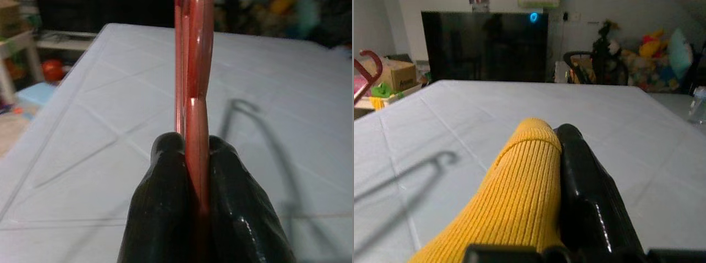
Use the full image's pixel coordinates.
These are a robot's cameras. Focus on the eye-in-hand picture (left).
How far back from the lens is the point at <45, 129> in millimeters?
It's about 216 millimeters away.

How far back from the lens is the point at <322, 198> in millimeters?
It's about 191 millimeters away.

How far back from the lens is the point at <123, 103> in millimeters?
It's about 282 millimeters away.

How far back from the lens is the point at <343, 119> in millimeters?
It's about 323 millimeters away.

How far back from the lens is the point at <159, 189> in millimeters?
It's about 60 millimeters away.

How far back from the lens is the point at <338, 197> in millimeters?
It's about 194 millimeters away.

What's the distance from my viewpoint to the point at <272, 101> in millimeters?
Its depth is about 342 millimeters.

